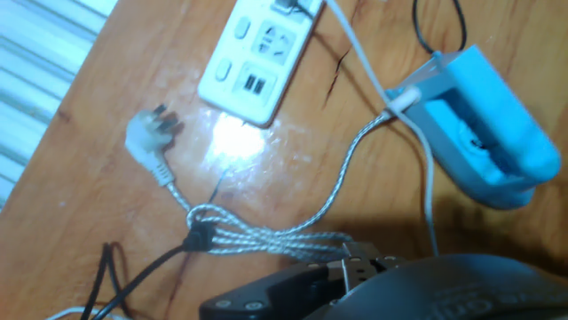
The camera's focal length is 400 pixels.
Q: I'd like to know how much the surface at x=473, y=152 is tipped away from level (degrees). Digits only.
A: 23
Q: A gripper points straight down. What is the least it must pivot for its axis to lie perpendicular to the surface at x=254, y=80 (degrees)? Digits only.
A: 2
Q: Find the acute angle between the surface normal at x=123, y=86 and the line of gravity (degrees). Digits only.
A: 0
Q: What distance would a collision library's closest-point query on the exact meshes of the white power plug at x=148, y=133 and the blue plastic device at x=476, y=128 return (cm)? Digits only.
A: 19.1
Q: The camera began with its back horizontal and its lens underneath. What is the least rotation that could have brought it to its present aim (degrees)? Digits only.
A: 3
